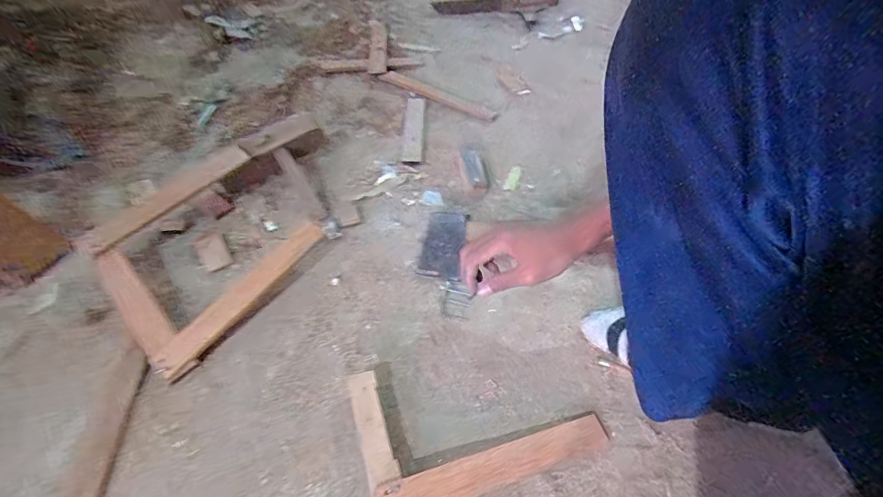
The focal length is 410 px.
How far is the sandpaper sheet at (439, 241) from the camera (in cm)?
62.4
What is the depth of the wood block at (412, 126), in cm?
82.2
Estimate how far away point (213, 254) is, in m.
0.607
